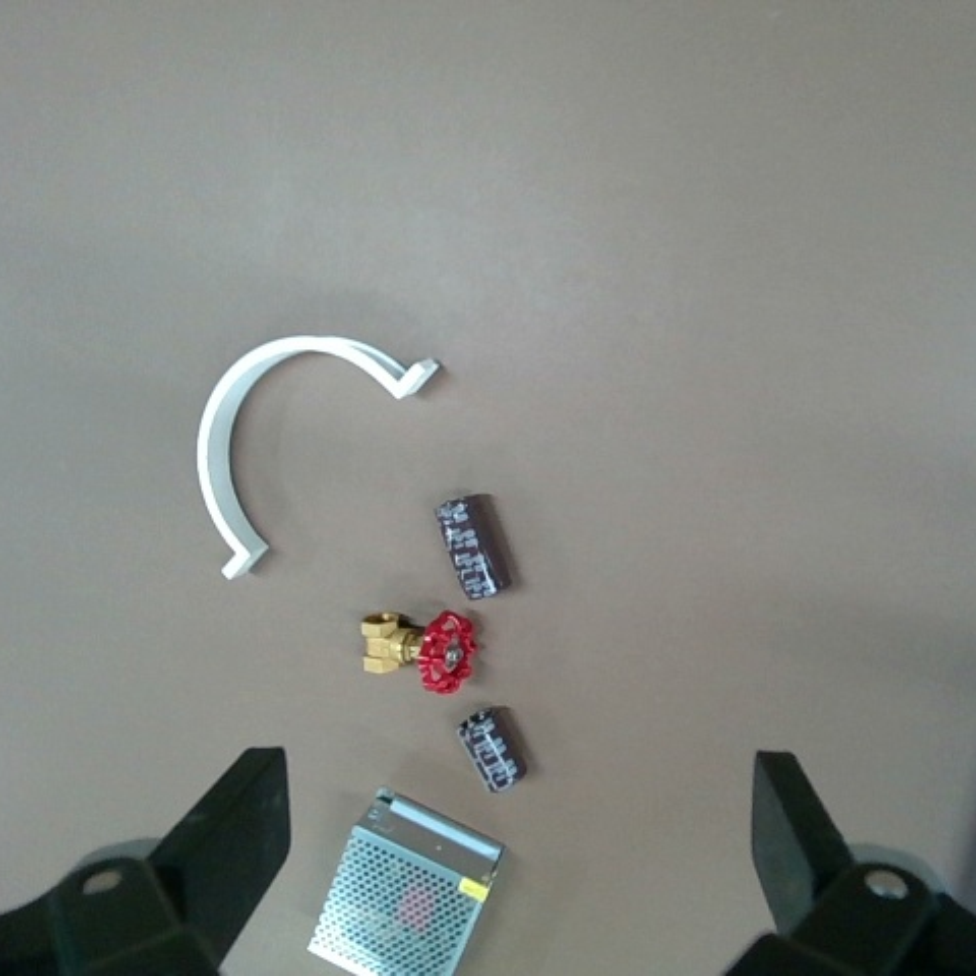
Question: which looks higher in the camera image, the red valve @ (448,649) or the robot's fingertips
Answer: the red valve @ (448,649)

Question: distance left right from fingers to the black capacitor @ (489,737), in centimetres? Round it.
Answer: 4 left

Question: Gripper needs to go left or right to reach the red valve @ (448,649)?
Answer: left

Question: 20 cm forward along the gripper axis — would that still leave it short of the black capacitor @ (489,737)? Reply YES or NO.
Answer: YES

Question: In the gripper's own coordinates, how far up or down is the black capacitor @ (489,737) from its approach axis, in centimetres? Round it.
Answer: 12 down

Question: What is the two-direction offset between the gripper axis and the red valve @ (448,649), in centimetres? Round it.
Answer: 7 left; 6 down

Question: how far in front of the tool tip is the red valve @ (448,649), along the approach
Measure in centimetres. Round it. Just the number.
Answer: 32

